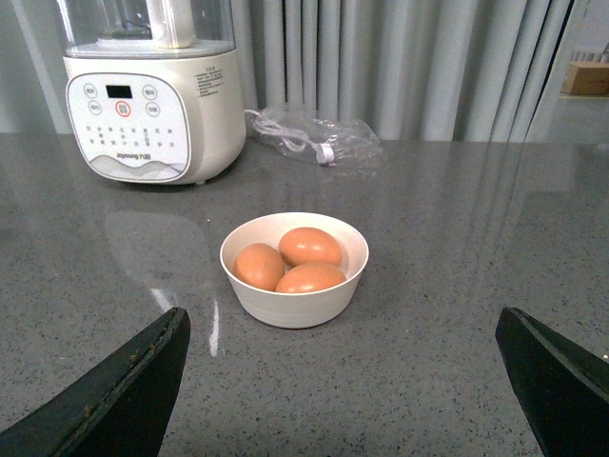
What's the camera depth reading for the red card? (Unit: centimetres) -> I can't spot any red card.
how far away is the white bowl from the camera in this shot
(Unit: centimetres) -> 26.9 centimeters
